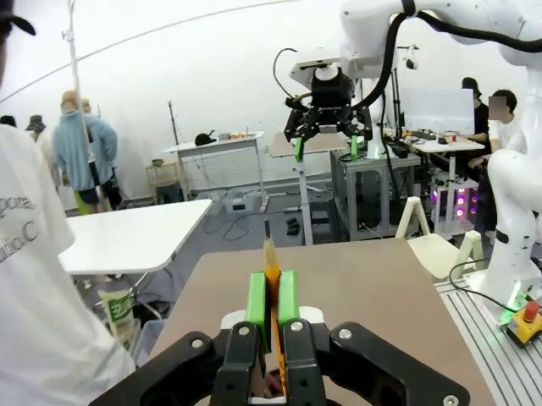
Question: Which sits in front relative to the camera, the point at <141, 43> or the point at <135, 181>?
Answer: point at <141, 43>

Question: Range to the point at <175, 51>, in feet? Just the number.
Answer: 13

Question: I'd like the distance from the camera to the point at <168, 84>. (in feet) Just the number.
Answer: 13

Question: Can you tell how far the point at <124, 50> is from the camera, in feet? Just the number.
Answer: 12

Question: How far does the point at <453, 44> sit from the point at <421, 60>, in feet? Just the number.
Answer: 2

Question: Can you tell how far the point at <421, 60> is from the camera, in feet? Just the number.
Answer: 12

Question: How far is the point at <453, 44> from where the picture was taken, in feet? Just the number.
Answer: 11

